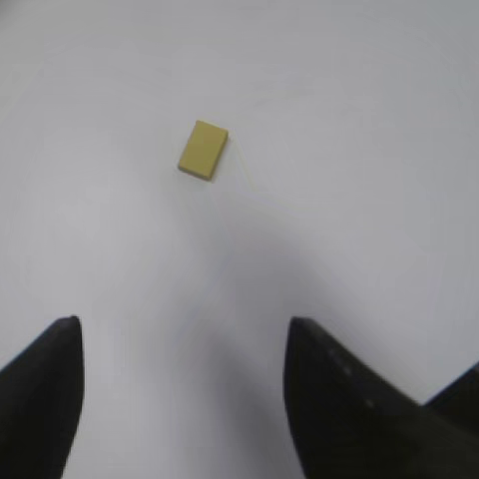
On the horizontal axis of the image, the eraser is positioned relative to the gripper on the right.
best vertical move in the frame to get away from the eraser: down
